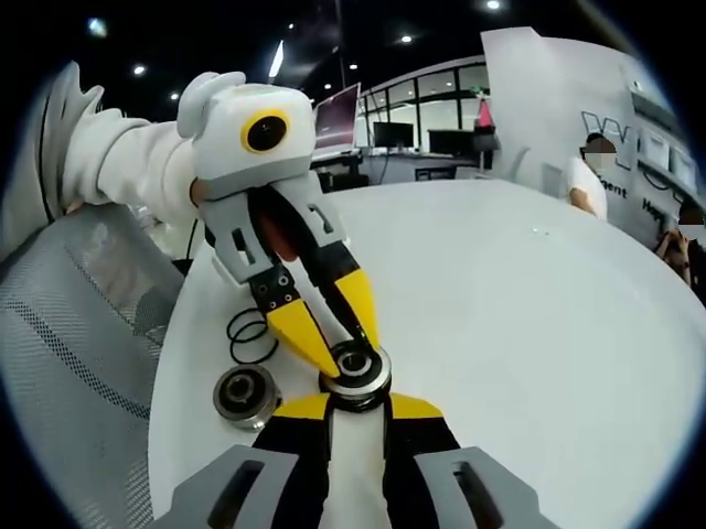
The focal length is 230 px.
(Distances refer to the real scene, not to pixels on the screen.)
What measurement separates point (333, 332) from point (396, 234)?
0.663 ft

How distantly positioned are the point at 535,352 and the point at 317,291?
0.20 m

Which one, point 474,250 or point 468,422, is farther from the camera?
point 474,250

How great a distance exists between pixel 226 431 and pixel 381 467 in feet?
0.30

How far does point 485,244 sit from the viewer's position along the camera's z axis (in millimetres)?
288

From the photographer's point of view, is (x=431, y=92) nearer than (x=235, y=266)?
No

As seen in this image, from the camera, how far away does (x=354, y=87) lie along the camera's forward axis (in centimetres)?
55.1

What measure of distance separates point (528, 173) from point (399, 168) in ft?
3.88

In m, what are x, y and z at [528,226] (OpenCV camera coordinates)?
(0.336, -0.107, 0.353)

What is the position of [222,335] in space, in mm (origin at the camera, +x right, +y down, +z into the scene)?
(-117, 48, 177)

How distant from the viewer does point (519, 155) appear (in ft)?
4.41

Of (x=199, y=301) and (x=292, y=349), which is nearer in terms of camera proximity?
(x=292, y=349)

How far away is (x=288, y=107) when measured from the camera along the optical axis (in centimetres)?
9.4

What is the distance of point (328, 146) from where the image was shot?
2.462 ft

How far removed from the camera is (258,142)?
0.330 ft

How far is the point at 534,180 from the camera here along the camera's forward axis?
129.3 centimetres

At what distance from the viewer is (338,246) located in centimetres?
13.9

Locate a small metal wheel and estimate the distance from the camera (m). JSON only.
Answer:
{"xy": [361, 374], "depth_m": 0.120}
